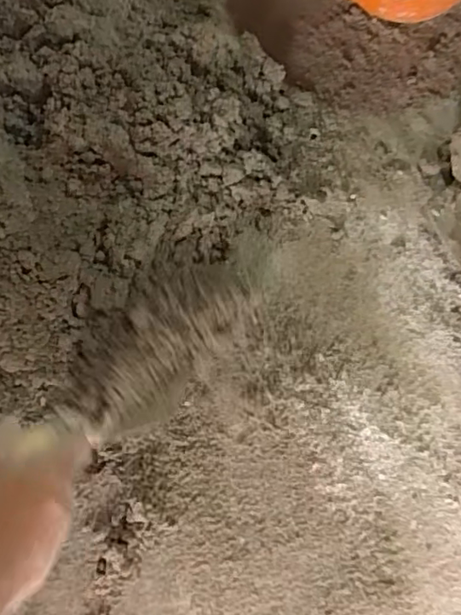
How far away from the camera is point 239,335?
51.6 centimetres

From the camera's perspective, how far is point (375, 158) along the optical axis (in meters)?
0.577

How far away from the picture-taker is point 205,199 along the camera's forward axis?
0.505 meters

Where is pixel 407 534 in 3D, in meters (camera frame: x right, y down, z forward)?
(0.138, 0.178, 0.517)

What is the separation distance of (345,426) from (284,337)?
9.0cm

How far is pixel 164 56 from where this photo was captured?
0.485m

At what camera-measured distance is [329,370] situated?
0.527m

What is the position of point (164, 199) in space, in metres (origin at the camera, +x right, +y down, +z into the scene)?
(-0.063, -0.101, 0.493)

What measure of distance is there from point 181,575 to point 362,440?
0.614ft

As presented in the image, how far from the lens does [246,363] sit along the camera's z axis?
0.512m

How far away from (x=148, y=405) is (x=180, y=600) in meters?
0.160

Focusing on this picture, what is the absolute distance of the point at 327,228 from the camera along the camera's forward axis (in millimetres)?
555

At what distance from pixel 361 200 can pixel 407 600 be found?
342 millimetres

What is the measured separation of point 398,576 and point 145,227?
0.351m

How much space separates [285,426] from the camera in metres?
0.513

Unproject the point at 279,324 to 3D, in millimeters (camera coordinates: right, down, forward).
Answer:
(39, 10, 527)

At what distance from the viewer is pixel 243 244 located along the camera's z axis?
0.532 meters

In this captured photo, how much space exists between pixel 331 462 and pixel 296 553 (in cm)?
7.7
